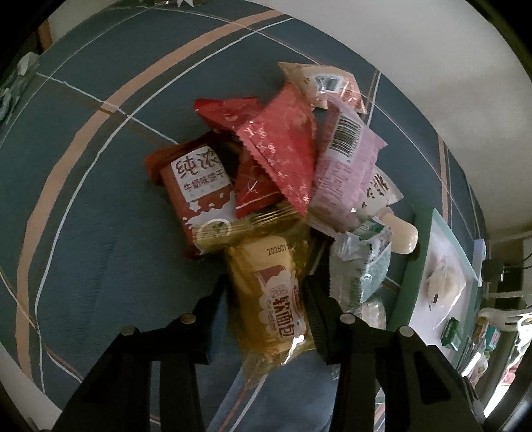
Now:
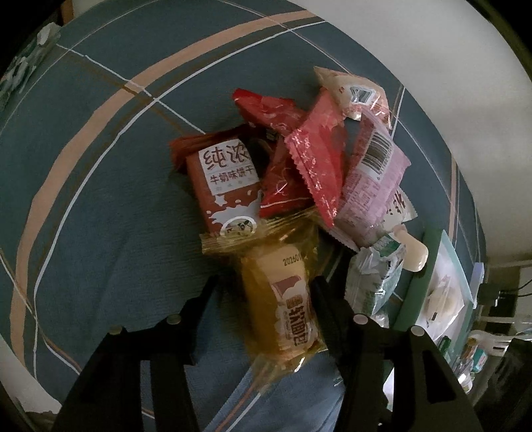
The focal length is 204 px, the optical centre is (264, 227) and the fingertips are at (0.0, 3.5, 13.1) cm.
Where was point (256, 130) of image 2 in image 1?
[222, 135]
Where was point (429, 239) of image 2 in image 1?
[422, 220]
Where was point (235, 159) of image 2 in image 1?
[206, 165]
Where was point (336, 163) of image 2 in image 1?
[302, 151]
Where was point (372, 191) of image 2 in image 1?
[343, 175]
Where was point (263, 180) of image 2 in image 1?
[236, 181]
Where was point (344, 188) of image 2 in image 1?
[314, 176]
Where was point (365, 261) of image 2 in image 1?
[344, 247]
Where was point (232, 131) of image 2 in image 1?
[200, 140]
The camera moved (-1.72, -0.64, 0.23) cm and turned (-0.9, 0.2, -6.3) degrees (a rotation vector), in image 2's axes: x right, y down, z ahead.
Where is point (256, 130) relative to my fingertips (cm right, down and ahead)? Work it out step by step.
Match in image 1: (222, 135)
Lens distortion: too large to triangulate
Estimated depth ≈ 12.0 cm
Right of the camera ≈ -0.6 cm
Down from the camera ≈ -6.2 cm
From the fingertips = (right, down, depth) - fingertips = (-0.6, -6.2, 12.0) - (0.0, 3.5, 13.1) = (-0.6, -9.7, -1.1) cm
Between the fingers? no
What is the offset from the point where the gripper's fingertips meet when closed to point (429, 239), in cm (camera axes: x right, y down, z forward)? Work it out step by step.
Match in image 1: (422, 220)
Lens distortion: too large to triangulate
Estimated depth ≈ 19.3 cm
Right of the camera ≈ 20.5 cm
Down from the camera ≈ 1.5 cm
From the fingertips = (right, down, depth) - fingertips = (20.5, 1.5, 19.3) - (0.0, 3.5, 13.1) = (20.5, -2.0, 6.2) cm
Between the fingers? no
